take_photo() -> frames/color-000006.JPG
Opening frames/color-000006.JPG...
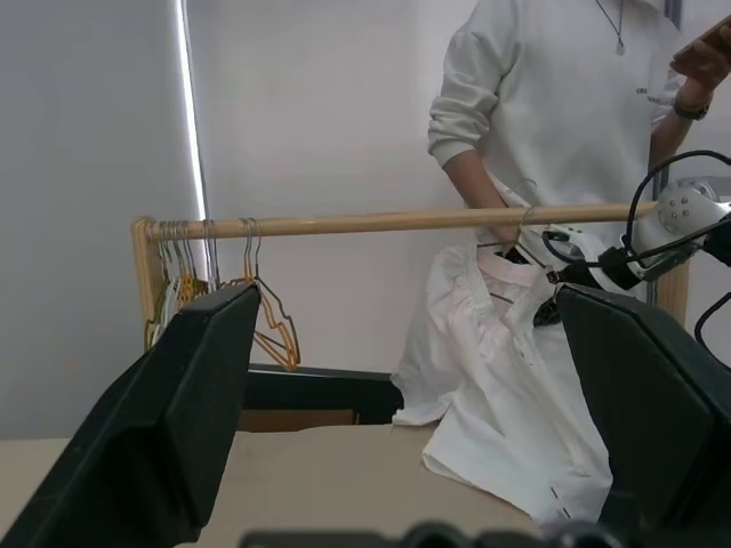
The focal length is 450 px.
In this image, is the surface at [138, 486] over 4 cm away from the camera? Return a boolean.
True
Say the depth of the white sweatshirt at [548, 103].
84 cm
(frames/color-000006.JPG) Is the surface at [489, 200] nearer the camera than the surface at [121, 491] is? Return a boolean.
False
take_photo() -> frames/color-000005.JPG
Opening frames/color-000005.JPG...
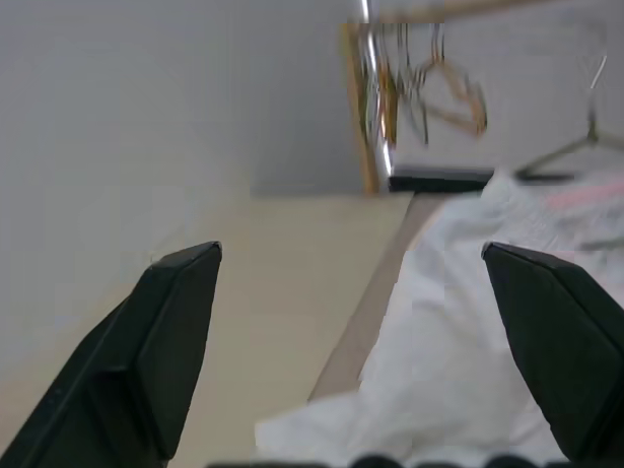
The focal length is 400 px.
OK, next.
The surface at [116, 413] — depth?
6 cm
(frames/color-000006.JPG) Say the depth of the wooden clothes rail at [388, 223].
74 cm
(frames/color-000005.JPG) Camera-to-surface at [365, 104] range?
73 cm
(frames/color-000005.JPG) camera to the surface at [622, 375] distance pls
6 cm
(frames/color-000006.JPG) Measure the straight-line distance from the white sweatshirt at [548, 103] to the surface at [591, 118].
9 cm
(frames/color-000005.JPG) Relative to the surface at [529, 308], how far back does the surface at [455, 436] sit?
20 cm
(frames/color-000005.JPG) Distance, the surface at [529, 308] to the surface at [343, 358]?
35 cm
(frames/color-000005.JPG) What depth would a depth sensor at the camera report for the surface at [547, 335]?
8 cm
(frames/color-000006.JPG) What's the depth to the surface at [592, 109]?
85 cm
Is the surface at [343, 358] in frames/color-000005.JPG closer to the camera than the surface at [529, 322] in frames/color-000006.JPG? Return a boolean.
True
